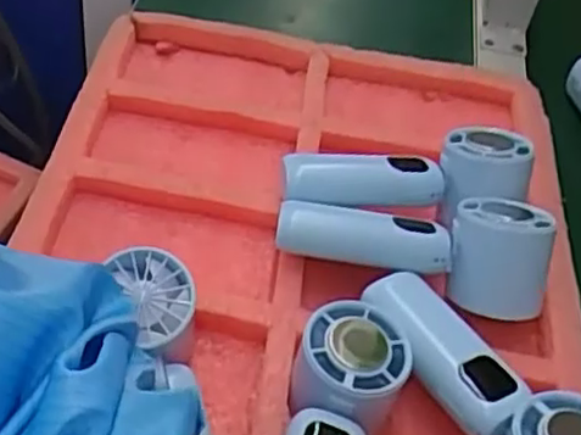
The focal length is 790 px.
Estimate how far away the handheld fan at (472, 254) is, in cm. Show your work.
Edges: (278, 214), (550, 269)
Actual size ≈ 15.8 cm
Apparent size = sqrt((550 - 278)^2 + (269 - 214)^2) = 278 px
Distance = focal length * actual size / apparent size = 790 * 15.8 / 278 = 44.9 cm
